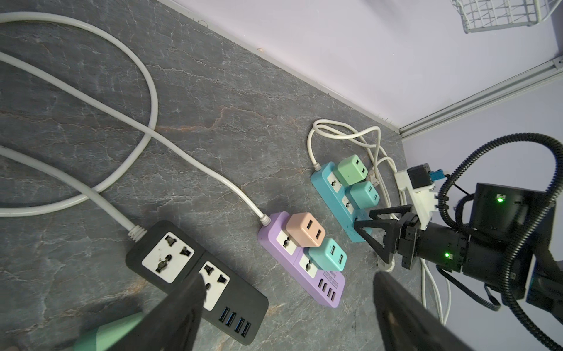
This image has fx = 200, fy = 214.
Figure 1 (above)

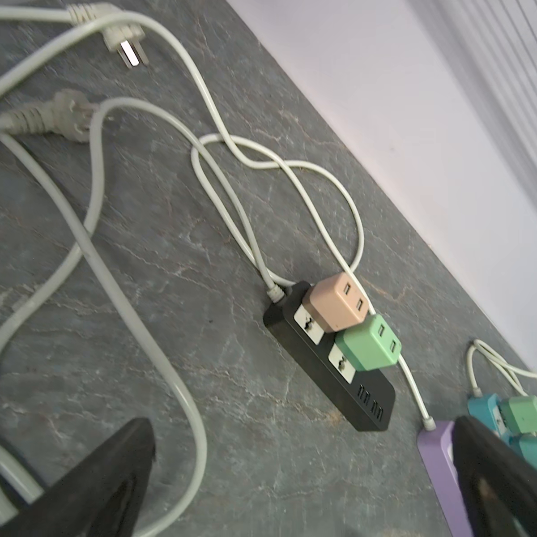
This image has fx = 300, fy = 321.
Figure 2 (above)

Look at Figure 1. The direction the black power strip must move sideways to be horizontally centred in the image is right.
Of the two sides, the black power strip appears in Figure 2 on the right.
